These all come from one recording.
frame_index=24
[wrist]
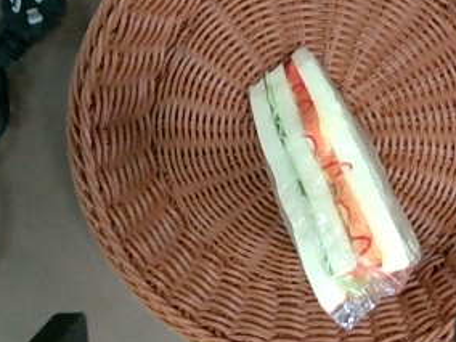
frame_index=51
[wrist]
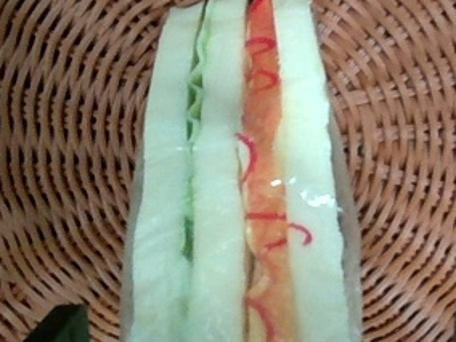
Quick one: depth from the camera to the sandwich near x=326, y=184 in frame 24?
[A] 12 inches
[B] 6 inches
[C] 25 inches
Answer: [A] 12 inches
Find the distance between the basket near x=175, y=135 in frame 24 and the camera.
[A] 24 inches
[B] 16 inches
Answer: [B] 16 inches
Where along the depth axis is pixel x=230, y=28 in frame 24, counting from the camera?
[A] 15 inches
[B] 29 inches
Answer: [A] 15 inches
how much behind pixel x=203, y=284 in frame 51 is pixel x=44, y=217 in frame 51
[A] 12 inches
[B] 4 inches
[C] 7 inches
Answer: [B] 4 inches
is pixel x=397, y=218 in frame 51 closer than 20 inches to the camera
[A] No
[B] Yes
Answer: [B] Yes
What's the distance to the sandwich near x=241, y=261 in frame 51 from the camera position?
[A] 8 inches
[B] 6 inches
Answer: [B] 6 inches
